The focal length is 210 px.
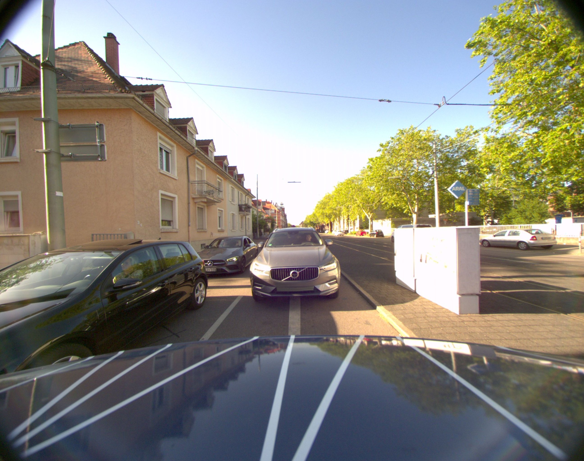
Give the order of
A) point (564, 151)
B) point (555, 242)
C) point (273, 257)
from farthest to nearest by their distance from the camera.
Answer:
point (555, 242) > point (564, 151) > point (273, 257)

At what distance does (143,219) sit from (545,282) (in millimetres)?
14758

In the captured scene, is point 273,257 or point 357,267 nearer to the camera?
point 273,257

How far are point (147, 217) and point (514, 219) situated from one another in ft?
114

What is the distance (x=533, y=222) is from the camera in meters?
20.3

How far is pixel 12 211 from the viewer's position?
945 cm

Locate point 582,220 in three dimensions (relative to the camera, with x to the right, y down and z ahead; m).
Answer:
(48.04, -2.13, 34.01)

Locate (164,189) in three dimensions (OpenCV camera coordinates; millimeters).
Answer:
(-7208, -2436, 11476)

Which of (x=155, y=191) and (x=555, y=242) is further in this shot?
(x=555, y=242)

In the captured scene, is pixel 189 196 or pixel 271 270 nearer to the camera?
pixel 271 270

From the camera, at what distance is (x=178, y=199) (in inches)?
504

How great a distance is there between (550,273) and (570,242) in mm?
14220

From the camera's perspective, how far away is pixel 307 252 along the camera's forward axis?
16.8 ft

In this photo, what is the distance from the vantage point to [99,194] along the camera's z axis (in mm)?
9196

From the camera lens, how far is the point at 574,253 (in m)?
11.9

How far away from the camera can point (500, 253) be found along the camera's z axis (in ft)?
40.2

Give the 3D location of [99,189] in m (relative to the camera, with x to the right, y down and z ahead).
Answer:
(-8.69, -1.94, 9.19)

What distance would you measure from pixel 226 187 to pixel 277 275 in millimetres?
20179

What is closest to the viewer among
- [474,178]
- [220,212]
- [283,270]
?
[283,270]

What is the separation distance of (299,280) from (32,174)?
13421mm

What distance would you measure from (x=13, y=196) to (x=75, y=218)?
3.01m

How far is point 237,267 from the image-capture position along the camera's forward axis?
7344 millimetres

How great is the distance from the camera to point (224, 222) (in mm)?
20964
